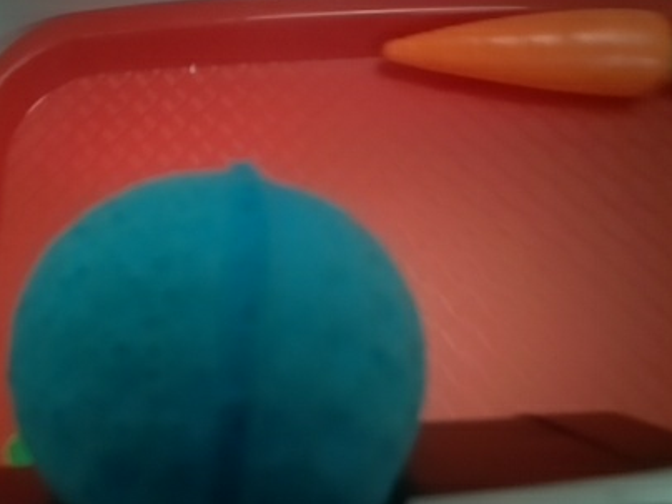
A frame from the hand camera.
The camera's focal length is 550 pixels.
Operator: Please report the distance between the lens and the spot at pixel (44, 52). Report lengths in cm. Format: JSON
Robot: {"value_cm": 21.0}
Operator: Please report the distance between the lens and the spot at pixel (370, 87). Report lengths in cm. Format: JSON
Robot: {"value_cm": 21.8}
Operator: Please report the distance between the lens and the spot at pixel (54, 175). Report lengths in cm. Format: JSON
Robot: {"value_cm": 20.5}
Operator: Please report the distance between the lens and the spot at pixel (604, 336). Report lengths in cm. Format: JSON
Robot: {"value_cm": 19.4}
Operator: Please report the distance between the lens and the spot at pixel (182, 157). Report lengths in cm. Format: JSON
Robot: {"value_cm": 20.8}
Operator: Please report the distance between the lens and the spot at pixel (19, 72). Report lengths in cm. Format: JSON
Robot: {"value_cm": 20.8}
